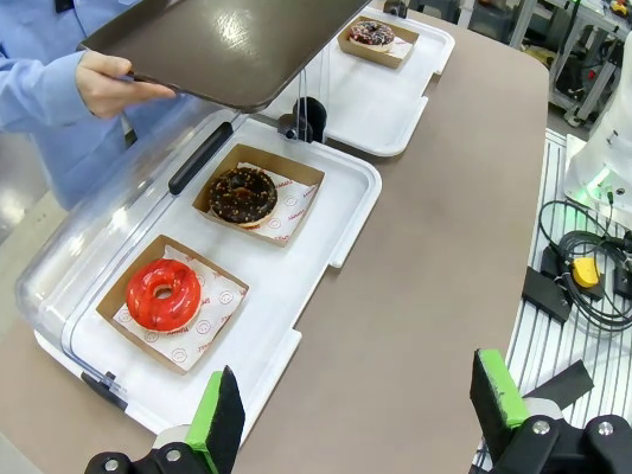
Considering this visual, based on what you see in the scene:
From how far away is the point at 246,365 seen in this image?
47.0 centimetres

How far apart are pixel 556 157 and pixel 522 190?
395mm

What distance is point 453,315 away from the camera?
53.1 cm

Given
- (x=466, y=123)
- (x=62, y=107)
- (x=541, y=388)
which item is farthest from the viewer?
(x=466, y=123)

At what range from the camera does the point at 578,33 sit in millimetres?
1840

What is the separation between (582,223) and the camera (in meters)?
0.822

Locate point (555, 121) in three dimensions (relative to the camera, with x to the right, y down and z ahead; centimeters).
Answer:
(136.9, -66.5, 214.1)

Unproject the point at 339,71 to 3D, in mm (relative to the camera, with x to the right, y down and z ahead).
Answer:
(45, -315, 778)

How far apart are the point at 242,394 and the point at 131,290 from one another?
0.582ft

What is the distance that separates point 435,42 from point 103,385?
904 mm

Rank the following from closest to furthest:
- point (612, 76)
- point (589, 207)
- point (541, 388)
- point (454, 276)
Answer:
point (454, 276) → point (541, 388) → point (589, 207) → point (612, 76)

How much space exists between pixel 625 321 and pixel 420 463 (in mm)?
530

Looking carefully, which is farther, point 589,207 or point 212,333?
point 589,207

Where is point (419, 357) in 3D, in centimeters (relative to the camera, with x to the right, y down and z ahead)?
(12.5, 14.6, 49.9)

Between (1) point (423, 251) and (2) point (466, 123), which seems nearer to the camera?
(1) point (423, 251)

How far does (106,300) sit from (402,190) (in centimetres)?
44.1

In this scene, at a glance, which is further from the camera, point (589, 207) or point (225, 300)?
point (589, 207)

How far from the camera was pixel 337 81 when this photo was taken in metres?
0.762

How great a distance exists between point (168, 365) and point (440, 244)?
39.2 centimetres

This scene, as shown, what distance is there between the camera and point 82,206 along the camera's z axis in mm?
381

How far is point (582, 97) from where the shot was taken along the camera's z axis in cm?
210.9

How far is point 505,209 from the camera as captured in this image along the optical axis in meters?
0.636

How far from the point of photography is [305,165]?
0.607m
